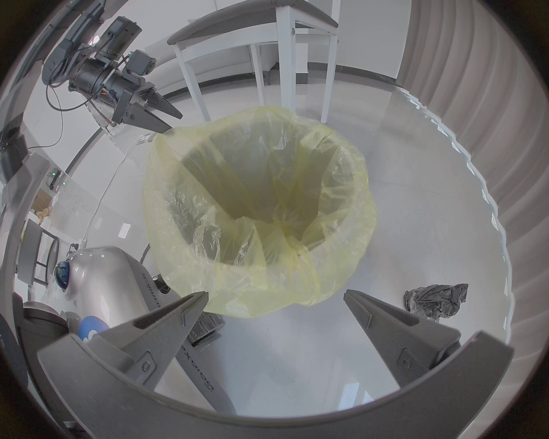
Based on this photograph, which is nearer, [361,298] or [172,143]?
[361,298]

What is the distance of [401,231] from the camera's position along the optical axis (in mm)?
344

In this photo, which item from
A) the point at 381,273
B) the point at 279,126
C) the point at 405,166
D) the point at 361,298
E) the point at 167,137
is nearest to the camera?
the point at 361,298

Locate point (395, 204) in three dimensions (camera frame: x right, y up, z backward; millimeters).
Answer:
(378, 47, -384)

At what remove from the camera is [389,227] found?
0.35 metres

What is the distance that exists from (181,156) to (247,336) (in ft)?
1.17

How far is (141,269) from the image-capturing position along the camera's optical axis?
0.569 feet

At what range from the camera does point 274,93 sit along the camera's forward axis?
2.759 feet

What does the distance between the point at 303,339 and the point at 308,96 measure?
118.1 centimetres

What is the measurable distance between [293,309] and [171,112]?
1.530 feet

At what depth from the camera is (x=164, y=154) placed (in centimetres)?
14.7

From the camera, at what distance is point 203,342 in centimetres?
17.7

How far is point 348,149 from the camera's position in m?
0.15

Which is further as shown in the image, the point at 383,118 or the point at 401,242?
the point at 383,118

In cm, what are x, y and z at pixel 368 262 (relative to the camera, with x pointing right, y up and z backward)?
(22.9, -10.5, -32.1)

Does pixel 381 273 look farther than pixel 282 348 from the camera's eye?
Yes

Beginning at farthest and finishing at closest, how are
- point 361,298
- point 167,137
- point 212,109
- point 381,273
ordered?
point 212,109 → point 381,273 → point 167,137 → point 361,298

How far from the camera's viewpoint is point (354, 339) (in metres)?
0.24

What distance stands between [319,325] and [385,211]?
0.36m

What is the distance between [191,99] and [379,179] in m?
1.60

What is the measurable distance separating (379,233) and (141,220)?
78.8 cm

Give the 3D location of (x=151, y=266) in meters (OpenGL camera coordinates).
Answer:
(-0.378, -0.144, -0.363)

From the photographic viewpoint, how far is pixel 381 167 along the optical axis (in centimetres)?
45.6
